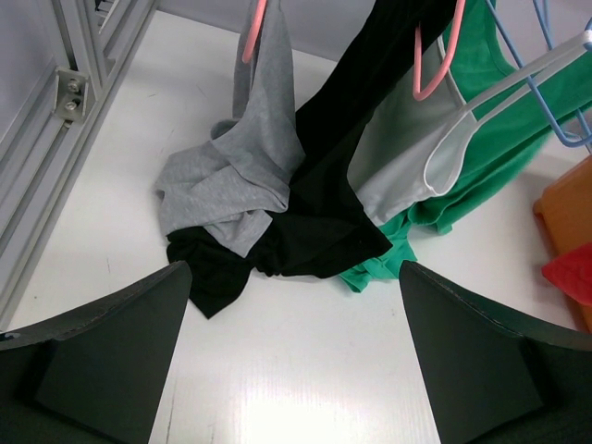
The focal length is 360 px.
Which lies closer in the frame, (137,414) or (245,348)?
(137,414)

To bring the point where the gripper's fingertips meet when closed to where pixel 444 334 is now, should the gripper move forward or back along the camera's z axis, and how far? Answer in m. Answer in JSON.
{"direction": "back", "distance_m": 0.043}

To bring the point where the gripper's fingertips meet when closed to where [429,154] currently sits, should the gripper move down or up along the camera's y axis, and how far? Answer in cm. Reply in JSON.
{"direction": "up", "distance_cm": 8.8}

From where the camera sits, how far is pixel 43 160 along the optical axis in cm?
40.3

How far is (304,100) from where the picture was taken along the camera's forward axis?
2.059 ft

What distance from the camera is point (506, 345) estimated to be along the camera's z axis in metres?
0.075

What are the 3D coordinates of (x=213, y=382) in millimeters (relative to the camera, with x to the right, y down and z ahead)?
(-87, 159, 371)

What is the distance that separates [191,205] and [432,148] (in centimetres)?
26.3

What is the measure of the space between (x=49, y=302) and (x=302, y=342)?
10.53 inches

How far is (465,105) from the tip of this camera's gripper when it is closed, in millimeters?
266

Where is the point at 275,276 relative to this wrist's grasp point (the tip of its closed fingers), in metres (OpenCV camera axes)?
(-0.026, 0.042, 0.298)

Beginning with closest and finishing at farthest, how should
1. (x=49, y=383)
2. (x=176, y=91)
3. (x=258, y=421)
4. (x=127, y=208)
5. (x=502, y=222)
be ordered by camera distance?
(x=49, y=383)
(x=258, y=421)
(x=127, y=208)
(x=176, y=91)
(x=502, y=222)

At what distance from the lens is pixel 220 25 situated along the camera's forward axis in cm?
66.9

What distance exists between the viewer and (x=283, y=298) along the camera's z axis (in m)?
0.436

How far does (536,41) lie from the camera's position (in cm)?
70.6

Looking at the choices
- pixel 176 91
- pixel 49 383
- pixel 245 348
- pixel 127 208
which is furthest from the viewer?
pixel 176 91

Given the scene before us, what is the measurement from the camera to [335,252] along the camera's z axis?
453 mm

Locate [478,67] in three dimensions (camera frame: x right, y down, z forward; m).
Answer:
(0.203, -0.180, 0.403)

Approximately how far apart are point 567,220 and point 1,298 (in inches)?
30.35

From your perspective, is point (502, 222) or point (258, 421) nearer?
point (258, 421)

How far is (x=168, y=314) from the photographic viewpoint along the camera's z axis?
0.416ft

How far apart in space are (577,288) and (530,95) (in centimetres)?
36.3

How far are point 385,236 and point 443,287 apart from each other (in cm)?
35.4

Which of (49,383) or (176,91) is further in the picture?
(176,91)

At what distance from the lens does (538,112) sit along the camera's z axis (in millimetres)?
309

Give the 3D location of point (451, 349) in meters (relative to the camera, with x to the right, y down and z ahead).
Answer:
(0.043, 0.034, 0.102)

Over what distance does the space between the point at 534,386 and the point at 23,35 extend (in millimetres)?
564
